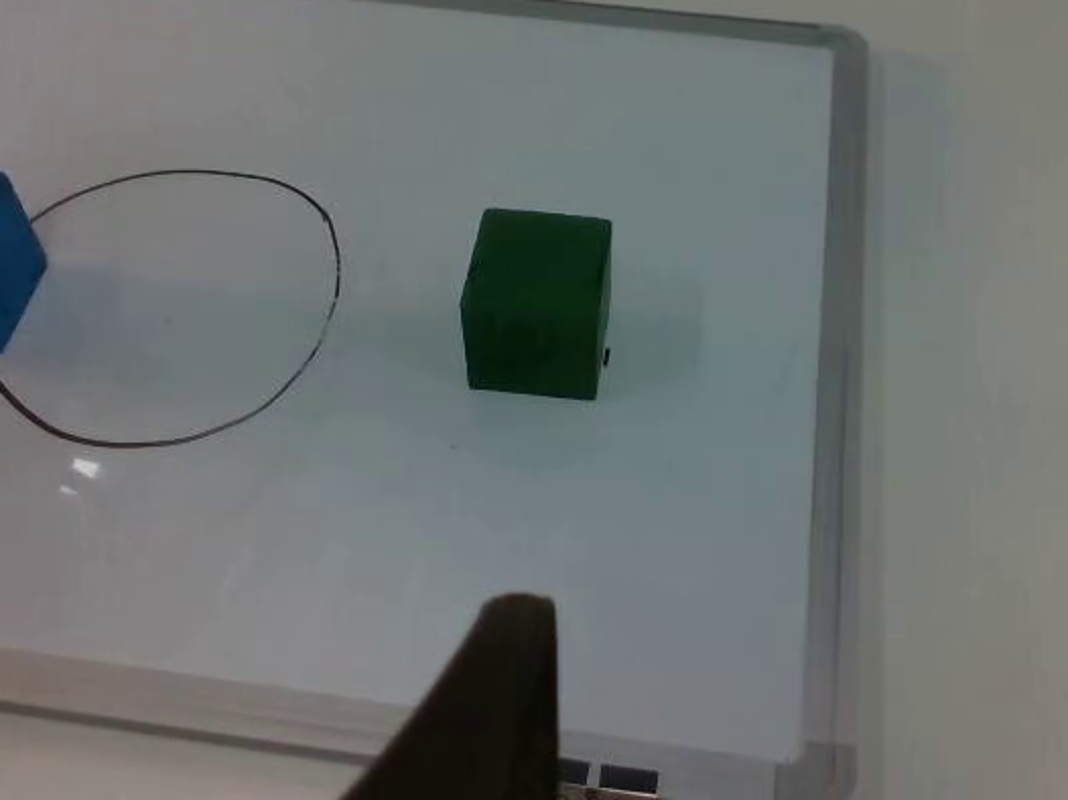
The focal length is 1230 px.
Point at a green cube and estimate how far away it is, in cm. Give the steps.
Pixel: (541, 303)
Edges: (527, 393), (544, 211)
Size in the image = √((544 - 527)² + (393 - 211)²) = 183 px
Real size ≈ 6.8 cm
Depth = focal length × real size / size in the image = 1230 × 6.8 / 183 = 45.7 cm
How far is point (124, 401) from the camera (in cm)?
46.5
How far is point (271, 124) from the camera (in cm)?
56.8
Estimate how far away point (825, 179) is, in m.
0.546
